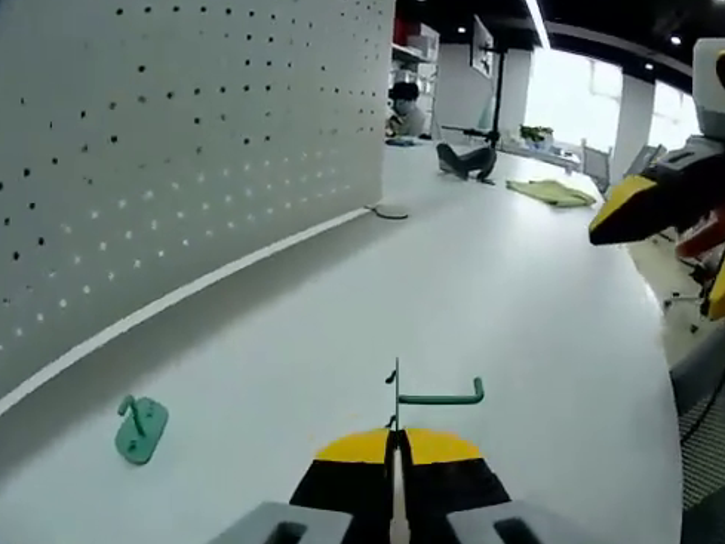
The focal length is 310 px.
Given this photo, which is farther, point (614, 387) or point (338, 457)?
point (614, 387)

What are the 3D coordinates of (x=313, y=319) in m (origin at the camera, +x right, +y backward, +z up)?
(-0.039, -0.244, -0.037)

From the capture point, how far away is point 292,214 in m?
0.35

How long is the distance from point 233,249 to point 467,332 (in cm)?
23.4

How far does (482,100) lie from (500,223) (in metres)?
5.26

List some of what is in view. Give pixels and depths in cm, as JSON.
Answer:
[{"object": "green hook assembly", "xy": [439, 399], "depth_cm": 17.6}, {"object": "white pegboard mounting plate", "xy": [132, 171], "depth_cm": 18.6}, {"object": "white table", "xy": [503, 289], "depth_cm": 28.9}]

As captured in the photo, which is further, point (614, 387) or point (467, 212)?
point (467, 212)

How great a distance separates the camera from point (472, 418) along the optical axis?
0.16 m

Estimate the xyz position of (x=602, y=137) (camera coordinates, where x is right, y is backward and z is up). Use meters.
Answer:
(4.021, -3.823, 2.383)

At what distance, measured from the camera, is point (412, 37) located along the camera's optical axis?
370.1 cm

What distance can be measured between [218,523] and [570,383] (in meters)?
0.24

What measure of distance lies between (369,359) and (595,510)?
0.576 ft

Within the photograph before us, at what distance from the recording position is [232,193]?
0.904 ft

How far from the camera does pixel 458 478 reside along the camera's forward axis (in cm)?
6.6

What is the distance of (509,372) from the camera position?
0.635ft

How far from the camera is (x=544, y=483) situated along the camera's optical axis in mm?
117

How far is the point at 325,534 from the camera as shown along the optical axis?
4.6 cm

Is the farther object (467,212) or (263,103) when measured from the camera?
(467,212)
